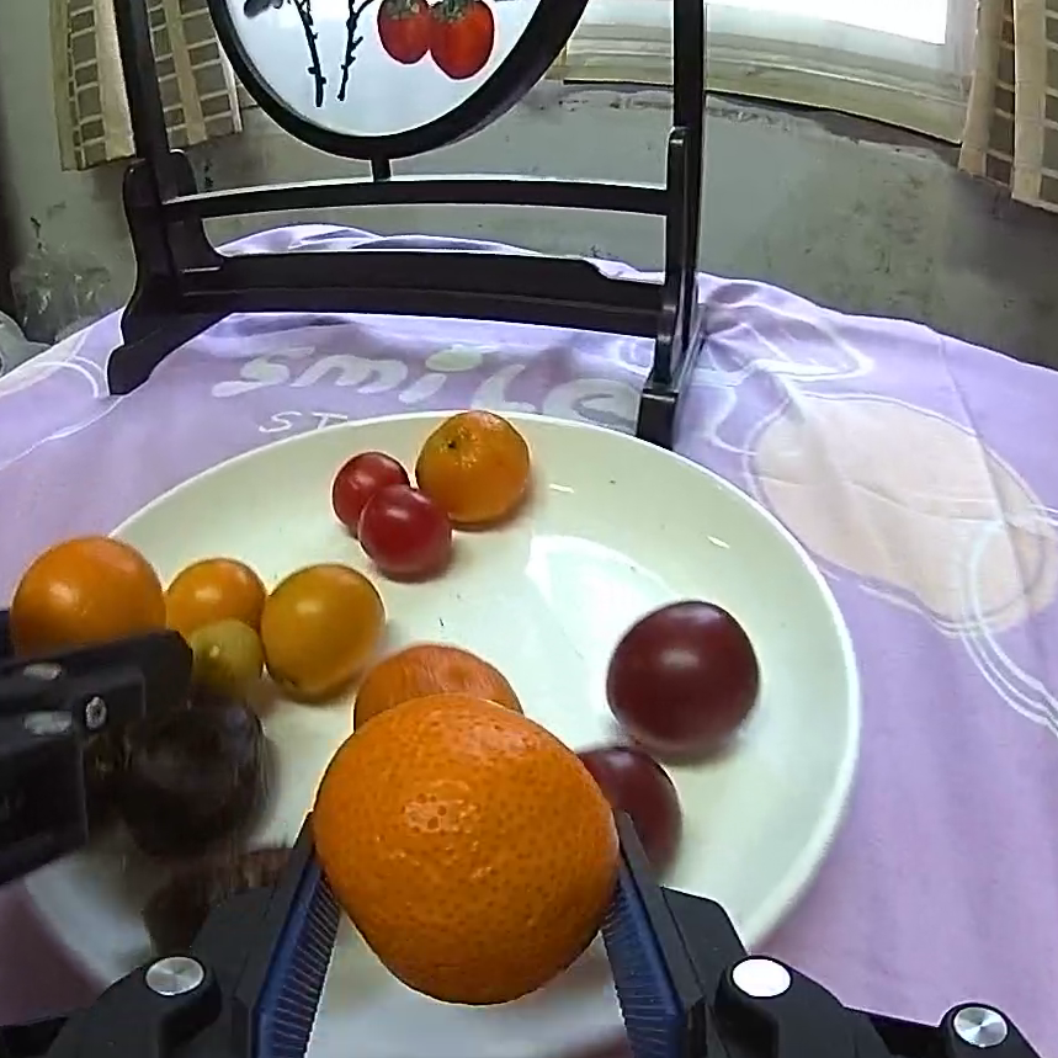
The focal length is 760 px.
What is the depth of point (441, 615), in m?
0.258
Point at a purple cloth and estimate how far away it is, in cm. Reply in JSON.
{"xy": [1043, 761], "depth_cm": 19.4}
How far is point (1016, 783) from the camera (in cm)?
19.1
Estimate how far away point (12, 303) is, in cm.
125.3
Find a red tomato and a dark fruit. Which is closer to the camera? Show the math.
Red tomato: at (366, 472), depth ~ 27.8 cm
Dark fruit: at (681, 666), depth ~ 18.8 cm
Comparison: 18.8 < 27.8
Answer: dark fruit
